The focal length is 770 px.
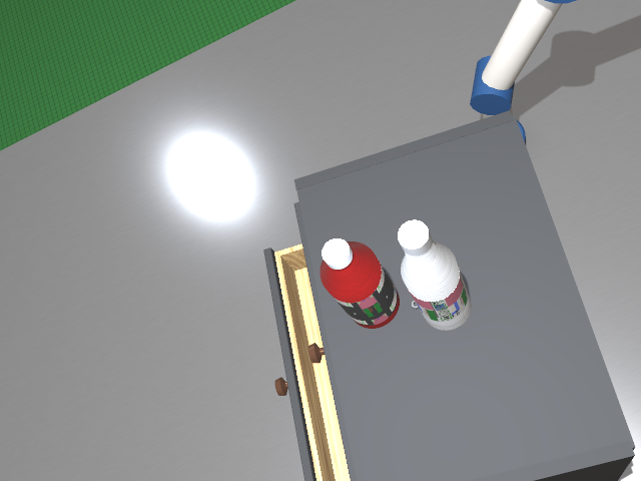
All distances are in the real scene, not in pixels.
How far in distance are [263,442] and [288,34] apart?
2.706ft

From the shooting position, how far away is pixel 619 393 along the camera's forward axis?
45.60 inches

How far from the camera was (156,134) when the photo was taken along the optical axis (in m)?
1.600

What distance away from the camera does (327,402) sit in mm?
1152

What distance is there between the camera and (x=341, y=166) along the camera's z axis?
3.431 feet

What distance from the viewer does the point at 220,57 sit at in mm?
1629

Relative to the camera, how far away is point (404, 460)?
0.878 m

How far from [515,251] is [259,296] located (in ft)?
1.915

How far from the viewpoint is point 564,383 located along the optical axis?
858 mm

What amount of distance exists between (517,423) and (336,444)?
345 mm

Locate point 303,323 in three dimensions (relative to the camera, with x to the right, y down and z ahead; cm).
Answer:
(-2.6, 12.9, 120.4)

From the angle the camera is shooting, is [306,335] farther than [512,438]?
Yes

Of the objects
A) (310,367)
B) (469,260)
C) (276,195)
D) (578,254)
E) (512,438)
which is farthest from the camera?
(276,195)

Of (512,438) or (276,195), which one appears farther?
(276,195)

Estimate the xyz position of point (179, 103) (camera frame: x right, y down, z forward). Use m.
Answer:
(-0.292, -0.284, 1.613)

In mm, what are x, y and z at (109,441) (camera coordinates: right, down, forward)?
(-371, 354, 1371)

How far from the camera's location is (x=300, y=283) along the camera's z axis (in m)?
1.237

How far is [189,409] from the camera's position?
53.16 inches

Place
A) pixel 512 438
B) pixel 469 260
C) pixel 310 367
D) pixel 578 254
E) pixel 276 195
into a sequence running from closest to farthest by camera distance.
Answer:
pixel 512 438, pixel 469 260, pixel 310 367, pixel 578 254, pixel 276 195

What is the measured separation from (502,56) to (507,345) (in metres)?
0.434

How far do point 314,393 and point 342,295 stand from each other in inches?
13.68

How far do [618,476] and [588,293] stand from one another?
12.56 inches
